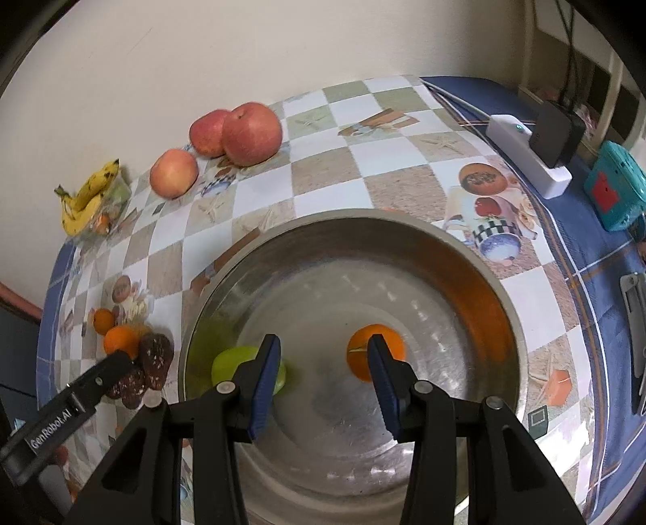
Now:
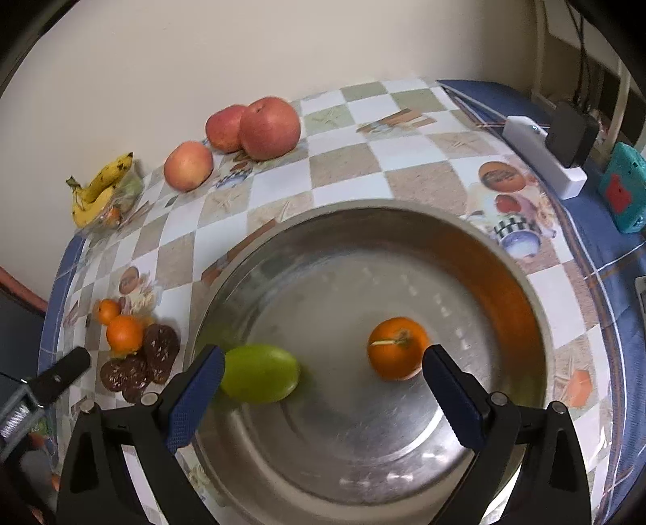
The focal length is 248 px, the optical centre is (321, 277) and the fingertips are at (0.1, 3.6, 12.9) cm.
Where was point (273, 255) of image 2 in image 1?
[257, 265]
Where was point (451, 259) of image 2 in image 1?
[427, 265]
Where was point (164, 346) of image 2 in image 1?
[159, 354]
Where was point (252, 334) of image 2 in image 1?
[240, 341]
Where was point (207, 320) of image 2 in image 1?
[198, 328]
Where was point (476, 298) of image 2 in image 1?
[452, 303]
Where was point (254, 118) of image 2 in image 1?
[236, 125]
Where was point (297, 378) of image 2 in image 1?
[284, 382]
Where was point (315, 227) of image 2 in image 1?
[296, 237]
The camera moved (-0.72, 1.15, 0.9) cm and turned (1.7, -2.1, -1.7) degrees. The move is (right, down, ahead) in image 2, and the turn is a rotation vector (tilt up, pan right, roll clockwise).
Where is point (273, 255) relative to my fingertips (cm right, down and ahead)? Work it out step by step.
Same point in image 1: (257, 265)
Lens distortion: small
Without the rotation = (257, 265) rotated by (-1.7, 2.1, 1.7) degrees = (267, 271)
Parallax in y = 271 − 255 = 16 px
Pixels from centre = 271 − 277 = -6 px
Depth = (focal length × move down − pixels from centre × move ahead) / parallax = (248 × 1.15 − (-6) × 0.9) / 16 = (285.2 − (-5.4)) / 16 = 290.6 / 16 = 18.2 cm
Right of the camera = (x − centre x) × depth / focal length = (273 − 321) × 18.2 / 248 = -3.5 cm
Down from the camera = (y − centre y) × depth / focal length = (255 − 277) × 18.2 / 248 = -1.6 cm
From the fingertips = (right, down, depth) − fingertips = (-3.5, -1.6, 18.2) − (0.1, 3.6, 12.9) = (-3.6, -5.2, 5.3) cm
If I closed now, would that point be between the fingertips? no
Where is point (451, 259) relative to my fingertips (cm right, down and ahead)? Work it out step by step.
Same point in image 1: (427, 265)
Lens distortion: too large to triangulate
Depth ≈ 15.3 cm
Right of the camera ≈ 8.9 cm
Down from the camera ≈ -1.3 cm
From the fingertips = (right, down, depth) − fingertips = (8.9, -1.3, 15.3) − (0.1, 3.6, 12.9) = (8.8, -4.9, 2.4) cm
If I closed now, would that point be between the fingertips? no
